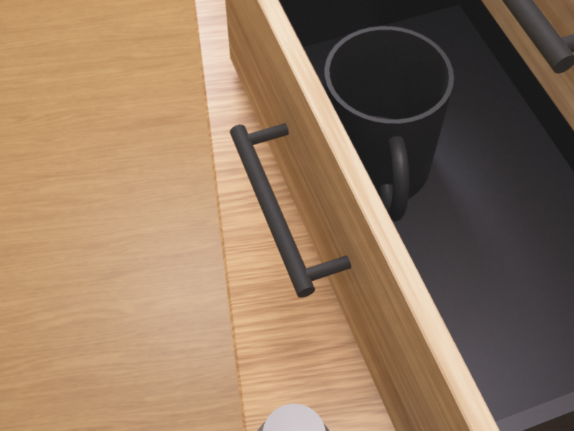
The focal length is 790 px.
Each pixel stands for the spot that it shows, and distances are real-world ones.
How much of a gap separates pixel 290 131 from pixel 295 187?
0.05 m

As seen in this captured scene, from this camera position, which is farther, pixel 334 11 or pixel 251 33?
pixel 334 11

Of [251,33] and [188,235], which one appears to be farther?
[188,235]

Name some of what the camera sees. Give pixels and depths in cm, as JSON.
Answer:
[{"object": "mug", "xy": [391, 90], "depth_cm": 56.3}]

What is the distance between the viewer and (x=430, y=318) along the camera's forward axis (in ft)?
1.20

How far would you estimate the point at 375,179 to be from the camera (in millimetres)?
523

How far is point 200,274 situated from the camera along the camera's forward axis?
1494 mm

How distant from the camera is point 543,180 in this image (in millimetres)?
563

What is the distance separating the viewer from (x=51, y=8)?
6.136 feet

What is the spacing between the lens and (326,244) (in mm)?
498

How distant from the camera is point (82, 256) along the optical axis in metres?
1.51

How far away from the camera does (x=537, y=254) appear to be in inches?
20.91

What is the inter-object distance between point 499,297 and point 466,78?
189 mm

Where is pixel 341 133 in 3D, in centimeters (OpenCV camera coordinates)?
(3.0, -4.4, 42.3)

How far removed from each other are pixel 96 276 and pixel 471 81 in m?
1.04

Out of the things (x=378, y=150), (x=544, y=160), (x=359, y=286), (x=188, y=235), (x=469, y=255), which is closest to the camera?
(x=359, y=286)

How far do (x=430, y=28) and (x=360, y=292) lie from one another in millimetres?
286

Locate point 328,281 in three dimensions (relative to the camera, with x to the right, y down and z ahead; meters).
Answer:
(0.028, 0.045, 0.533)
